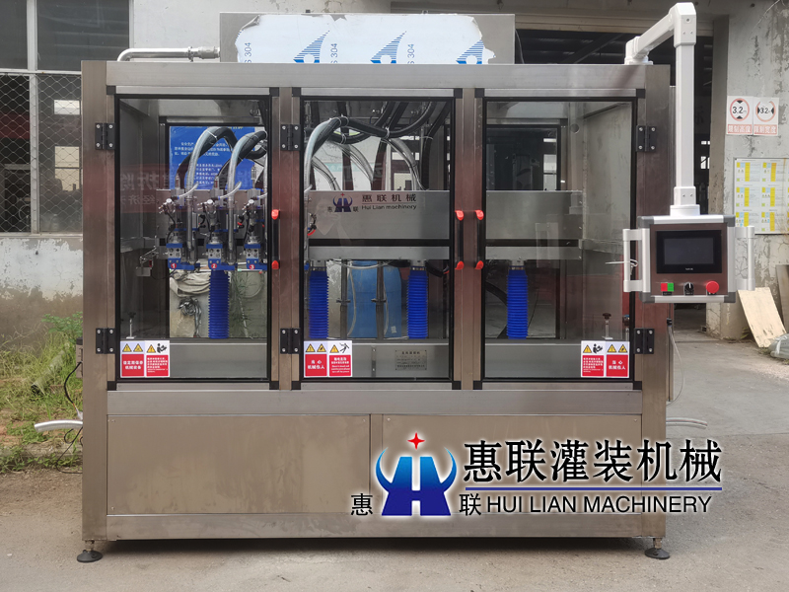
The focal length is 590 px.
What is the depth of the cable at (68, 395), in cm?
215.0
